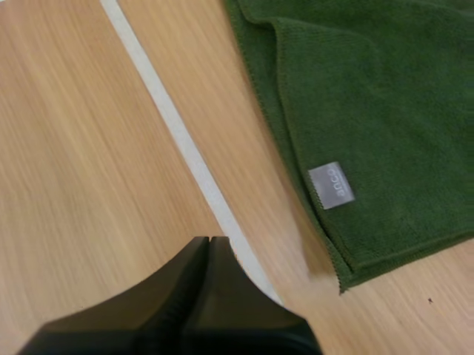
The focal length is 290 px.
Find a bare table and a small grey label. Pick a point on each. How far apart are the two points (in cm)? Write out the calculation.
Bare table: pixel (73, 148), depth: about 20.9 cm
Small grey label: pixel (331, 186), depth: about 21.4 cm
Offset across the image: about 19.2 cm
Depth offset = 21.4 - 20.9 = 0.5 cm
Distance = sqrt(offset across the image^2 + depth offset^2) = sqrt(19.2^2 + 0.5^2) = 19.2 cm
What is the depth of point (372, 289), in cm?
21.4
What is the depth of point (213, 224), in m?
0.210
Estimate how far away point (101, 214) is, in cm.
20.4
